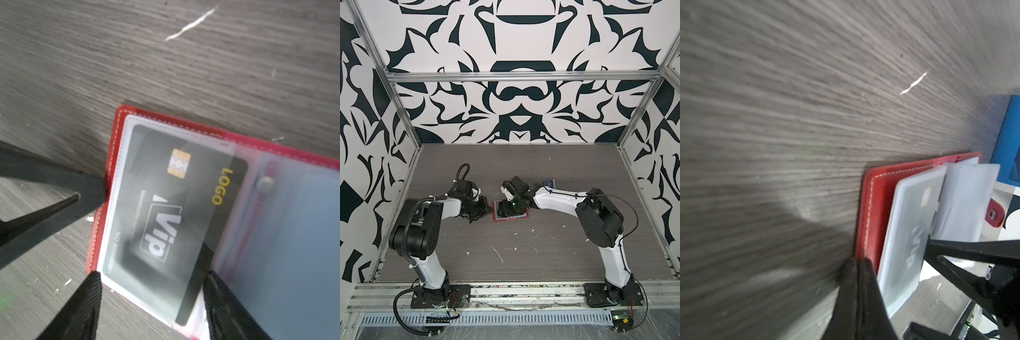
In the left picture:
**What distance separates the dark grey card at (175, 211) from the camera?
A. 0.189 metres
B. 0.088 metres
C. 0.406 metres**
B.

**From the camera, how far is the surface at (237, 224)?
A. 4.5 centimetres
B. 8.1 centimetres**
B.

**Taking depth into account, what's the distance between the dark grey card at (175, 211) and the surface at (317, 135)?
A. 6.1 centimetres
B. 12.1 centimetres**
A.

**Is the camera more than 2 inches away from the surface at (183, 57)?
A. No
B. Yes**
B.

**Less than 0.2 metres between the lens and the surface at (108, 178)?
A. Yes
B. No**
A.

